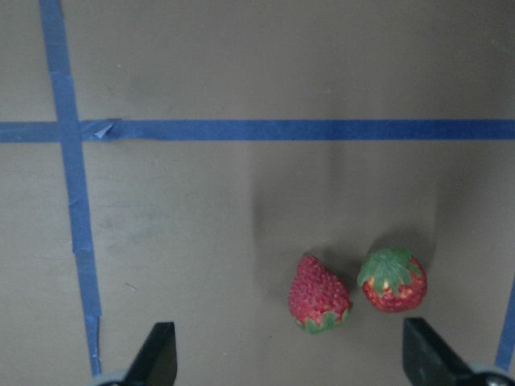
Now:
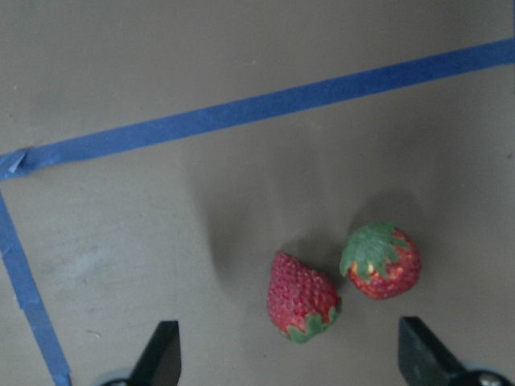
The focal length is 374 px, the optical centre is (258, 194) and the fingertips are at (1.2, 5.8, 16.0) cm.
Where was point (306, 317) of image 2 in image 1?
[324, 314]
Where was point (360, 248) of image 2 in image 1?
[379, 266]
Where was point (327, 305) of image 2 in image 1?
[343, 307]
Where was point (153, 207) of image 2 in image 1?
[210, 193]
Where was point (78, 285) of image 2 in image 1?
[128, 244]
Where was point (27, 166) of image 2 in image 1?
[112, 134]
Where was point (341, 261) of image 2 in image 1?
[360, 273]
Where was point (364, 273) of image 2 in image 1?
[379, 288]
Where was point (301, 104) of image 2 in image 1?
[358, 134]
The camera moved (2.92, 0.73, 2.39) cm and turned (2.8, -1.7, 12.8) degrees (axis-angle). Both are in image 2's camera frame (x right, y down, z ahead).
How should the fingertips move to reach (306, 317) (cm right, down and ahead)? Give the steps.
Same point in image 1: (324, 314)
Lens distortion: small
Corrected for the turn = (324, 314) rotated by (-2.8, 1.7, -12.8) degrees = (364, 316)
Disparity in x = 364 - 306 = 58 px
Pixels from centre = 364 - 258 = 106 px
Depth = (focal length * move right - pixels from centre * move ahead) / disparity = (374 * 2.92 - 106 * 2.39) / 58 = (1092.08 - 253.34) / 58 = 838.74 / 58 = 14.5 cm
Right of the camera = (x - centre x) * depth / focal length = (306 - 258) * 14.5 / 374 = 1.9 cm
Down from the camera = (y - centre y) * depth / focal length = (317 - 194) * 14.5 / 374 = 4.8 cm
From the fingertips = (right, down, depth) - fingertips = (1.9, 4.8, 14.5) - (1.2, 5.8, 16.0) = (0.7, -1.0, -1.5) cm
Would the fingertips close on that exact spot? maybe
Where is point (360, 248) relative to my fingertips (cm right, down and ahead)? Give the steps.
Same point in image 1: (379, 266)
Lens distortion: small
Corrected for the turn = (379, 266) rotated by (-2.8, 1.7, -12.8) degrees = (408, 255)
Disparity in x = 408 - 360 = 48 px
Pixels from centre = 408 - 258 = 150 px
Depth = (focal length * move right - pixels from centre * move ahead) / disparity = (374 * 2.92 - 150 * 2.39) / 48 = (1092.08 - 358.5) / 48 = 733.58 / 48 = 15.3 cm
Right of the camera = (x - centre x) * depth / focal length = (360 - 258) * 15.3 / 374 = 4.2 cm
Down from the camera = (y - centre y) * depth / focal length = (248 - 194) * 15.3 / 374 = 2.2 cm
From the fingertips = (right, down, depth) - fingertips = (4.2, 2.2, 15.3) - (1.2, 5.8, 16.0) = (3.0, -3.6, -0.7) cm
Would the fingertips close on that exact spot? no
